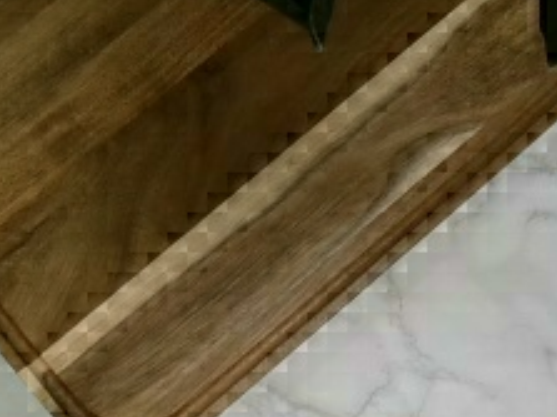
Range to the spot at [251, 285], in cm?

44 cm

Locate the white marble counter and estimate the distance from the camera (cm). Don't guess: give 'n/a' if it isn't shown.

[520, 305], 45 cm

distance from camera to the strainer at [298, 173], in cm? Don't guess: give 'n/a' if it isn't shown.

n/a

